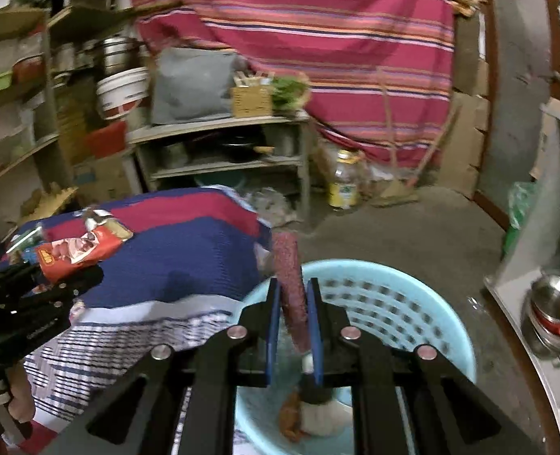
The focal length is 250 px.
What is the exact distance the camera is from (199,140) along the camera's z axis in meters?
1.106

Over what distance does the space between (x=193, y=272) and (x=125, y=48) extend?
4.129 ft

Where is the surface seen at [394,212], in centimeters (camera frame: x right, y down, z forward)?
(63.6, -8.3, 128.2)

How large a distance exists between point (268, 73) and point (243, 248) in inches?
33.94

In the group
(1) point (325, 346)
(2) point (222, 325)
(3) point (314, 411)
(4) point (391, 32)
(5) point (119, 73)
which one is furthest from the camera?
(4) point (391, 32)

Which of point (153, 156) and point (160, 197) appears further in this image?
point (153, 156)

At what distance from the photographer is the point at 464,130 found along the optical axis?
47.31 inches

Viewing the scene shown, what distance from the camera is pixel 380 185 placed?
1397 mm

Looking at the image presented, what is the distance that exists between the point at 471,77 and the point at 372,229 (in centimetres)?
120.8

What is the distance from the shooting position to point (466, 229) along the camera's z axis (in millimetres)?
1095

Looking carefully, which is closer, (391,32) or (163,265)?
(163,265)

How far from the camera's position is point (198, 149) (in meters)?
1.138

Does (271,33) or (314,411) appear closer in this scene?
(314,411)

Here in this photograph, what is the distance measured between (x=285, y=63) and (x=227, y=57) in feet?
1.274

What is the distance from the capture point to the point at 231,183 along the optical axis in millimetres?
1207

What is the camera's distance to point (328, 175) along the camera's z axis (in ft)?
4.139

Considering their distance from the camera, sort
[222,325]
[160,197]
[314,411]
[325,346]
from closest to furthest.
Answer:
[325,346] < [222,325] < [314,411] < [160,197]

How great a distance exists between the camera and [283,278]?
126 millimetres

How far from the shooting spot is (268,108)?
91.0 cm

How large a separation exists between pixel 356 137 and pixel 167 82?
1.047 metres

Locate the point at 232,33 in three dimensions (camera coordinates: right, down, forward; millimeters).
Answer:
(-259, -984, 977)

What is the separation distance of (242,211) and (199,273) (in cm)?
21.1

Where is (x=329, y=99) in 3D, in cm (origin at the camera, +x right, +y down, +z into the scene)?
(26.6, -70.2, 121.9)
